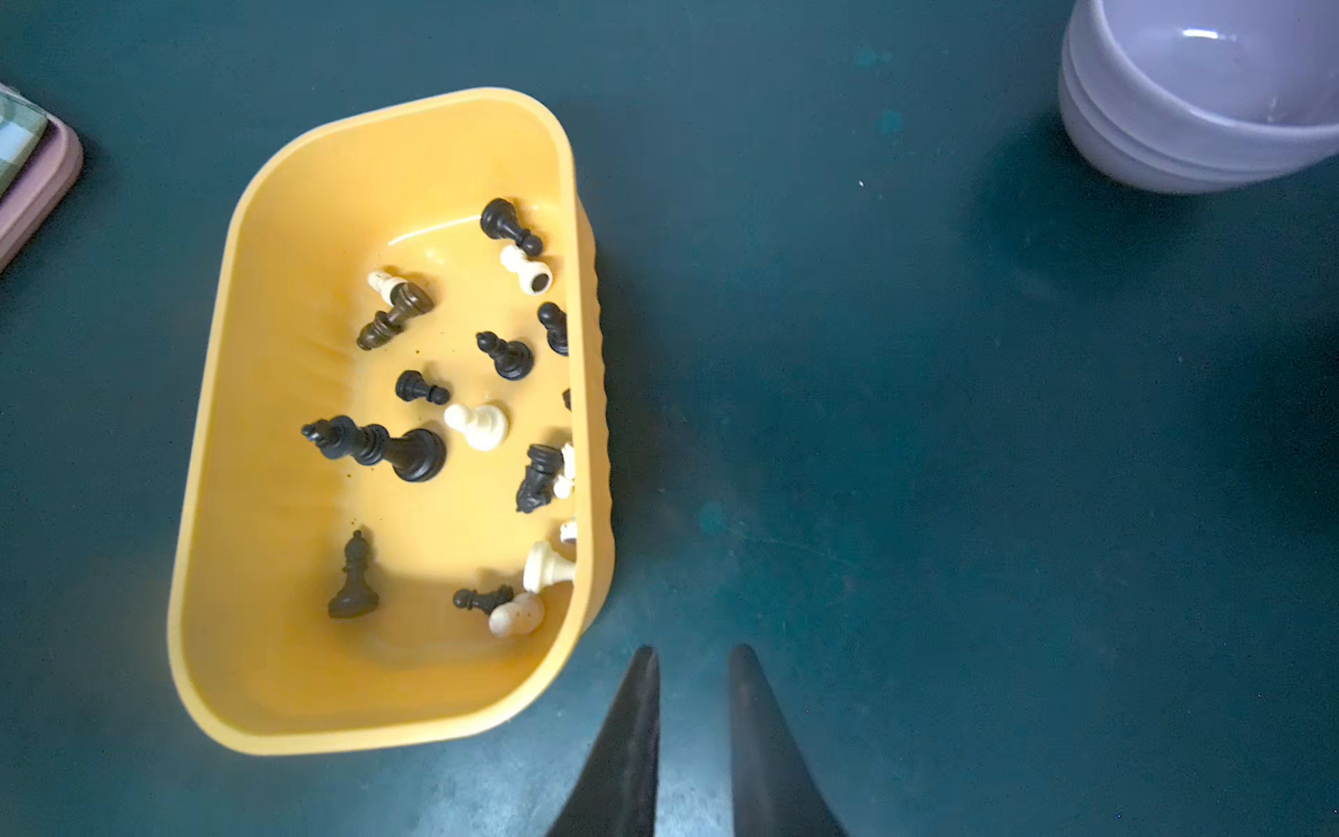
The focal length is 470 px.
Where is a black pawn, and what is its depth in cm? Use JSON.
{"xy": [513, 358], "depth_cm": 24.5}
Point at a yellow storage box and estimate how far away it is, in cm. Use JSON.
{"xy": [374, 193], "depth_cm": 25.8}
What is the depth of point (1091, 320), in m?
0.23
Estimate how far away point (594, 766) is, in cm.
6.5
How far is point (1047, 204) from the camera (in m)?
0.24
